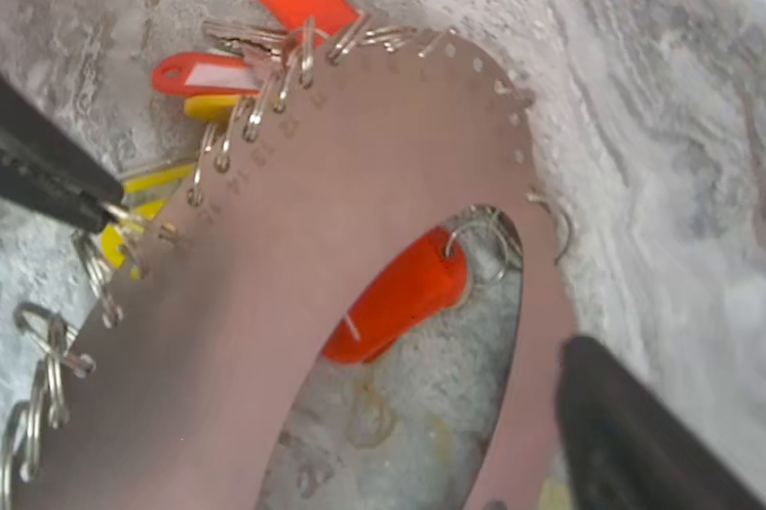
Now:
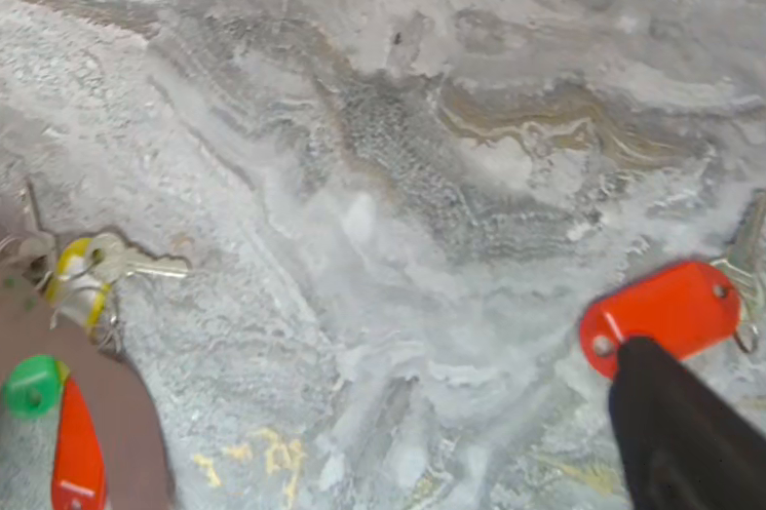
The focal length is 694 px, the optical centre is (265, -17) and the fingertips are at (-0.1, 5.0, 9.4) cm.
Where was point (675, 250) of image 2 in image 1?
out of view
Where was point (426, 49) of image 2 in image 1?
out of view
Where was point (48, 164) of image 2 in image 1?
[397, 10]
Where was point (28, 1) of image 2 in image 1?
out of view
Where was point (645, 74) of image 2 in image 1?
out of view
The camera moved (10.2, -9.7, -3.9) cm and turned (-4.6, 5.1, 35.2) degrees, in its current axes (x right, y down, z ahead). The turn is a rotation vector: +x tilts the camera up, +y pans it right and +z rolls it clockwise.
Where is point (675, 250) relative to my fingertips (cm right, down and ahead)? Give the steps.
Match in image 1: out of view, so can't triangulate
Depth by eye ≈ 22.2 cm
Right of the camera ≈ 13.1 cm
Down from the camera ≈ 8.0 cm
From the fingertips = (right, down, depth) - fingertips = (13.1, 8.0, 22.2) - (-0.1, 5.0, 9.4) = (13.2, 3.0, 12.8) cm
Between the fingers? no
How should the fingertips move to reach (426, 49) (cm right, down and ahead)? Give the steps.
Match in image 1: out of view, so can't triangulate
Depth by eye ≈ 25.6 cm
Right of the camera = (x - centre x) * depth / focal length = (426 - 265) * 25.6 / 694 = 5.9 cm
Down from the camera = (y - centre y) * depth / focal length = (49 - (-17)) * 25.6 / 694 = 2.4 cm
From the fingertips = (right, down, depth) - fingertips = (5.9, 2.4, 25.6) - (-0.1, 5.0, 9.4) = (6.0, -2.6, 16.2) cm
Between the fingers? no
